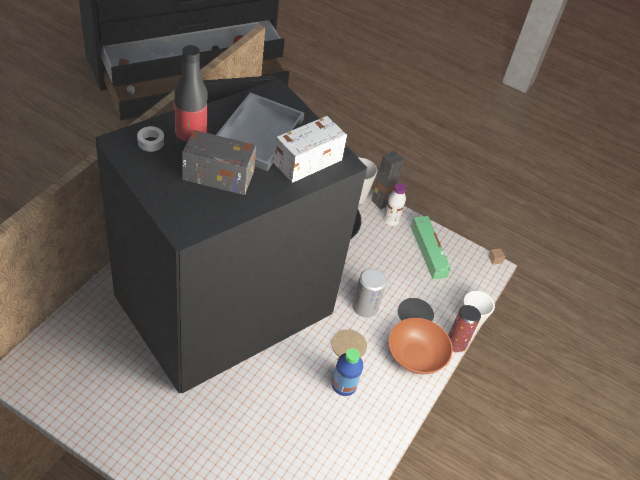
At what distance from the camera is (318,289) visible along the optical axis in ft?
6.027

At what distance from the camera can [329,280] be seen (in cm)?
183.9

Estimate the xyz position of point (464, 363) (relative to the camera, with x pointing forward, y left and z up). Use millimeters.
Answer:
(2714, -492, -420)

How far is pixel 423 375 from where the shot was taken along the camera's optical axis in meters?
1.895

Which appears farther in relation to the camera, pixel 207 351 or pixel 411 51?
pixel 411 51

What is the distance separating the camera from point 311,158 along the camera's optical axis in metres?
1.531

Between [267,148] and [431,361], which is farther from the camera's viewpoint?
[431,361]

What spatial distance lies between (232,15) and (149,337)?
194.6 cm

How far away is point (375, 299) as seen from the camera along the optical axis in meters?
1.923

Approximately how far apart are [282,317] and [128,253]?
381 millimetres

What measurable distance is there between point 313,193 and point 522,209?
1.886 metres

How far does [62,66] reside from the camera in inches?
135.85

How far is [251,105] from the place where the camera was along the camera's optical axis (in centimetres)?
167.4

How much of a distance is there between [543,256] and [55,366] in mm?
1956

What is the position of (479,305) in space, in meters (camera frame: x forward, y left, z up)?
(2.004, -0.400, -0.164)

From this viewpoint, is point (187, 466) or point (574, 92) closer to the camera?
point (187, 466)

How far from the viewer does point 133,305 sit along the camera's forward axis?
5.946 feet
